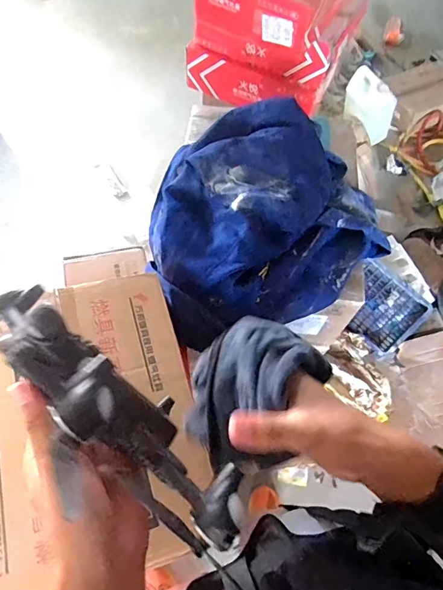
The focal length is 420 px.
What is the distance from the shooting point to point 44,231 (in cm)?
188.9

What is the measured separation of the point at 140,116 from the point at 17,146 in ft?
2.133

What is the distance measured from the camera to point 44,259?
1.839 meters

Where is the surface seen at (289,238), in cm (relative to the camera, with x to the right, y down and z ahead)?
(12.1, -10.1, 75.7)

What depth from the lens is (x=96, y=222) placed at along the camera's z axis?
1923mm

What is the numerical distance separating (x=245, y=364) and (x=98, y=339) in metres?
0.339

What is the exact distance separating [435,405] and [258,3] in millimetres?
1417

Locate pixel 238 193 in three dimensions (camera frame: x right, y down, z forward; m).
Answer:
(0.031, -0.181, 0.758)

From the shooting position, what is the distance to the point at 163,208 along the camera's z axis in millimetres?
780

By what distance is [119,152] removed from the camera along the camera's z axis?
2.092 metres

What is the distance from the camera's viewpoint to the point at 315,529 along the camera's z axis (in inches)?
23.13

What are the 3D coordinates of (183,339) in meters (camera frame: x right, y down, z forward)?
(-0.066, 0.079, 0.747)

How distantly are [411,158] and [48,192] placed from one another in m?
1.833

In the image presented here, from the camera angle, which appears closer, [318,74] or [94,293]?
[94,293]

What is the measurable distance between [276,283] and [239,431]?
498mm

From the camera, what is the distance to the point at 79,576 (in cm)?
26.9

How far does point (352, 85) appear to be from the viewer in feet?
6.864

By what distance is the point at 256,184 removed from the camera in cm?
80.5

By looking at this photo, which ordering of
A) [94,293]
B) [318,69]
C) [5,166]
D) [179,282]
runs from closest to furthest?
[94,293] < [179,282] < [318,69] < [5,166]

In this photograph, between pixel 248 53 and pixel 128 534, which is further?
pixel 248 53

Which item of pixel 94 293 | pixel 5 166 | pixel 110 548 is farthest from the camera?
pixel 5 166

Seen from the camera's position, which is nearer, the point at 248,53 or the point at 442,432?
the point at 248,53

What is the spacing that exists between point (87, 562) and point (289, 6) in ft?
3.895
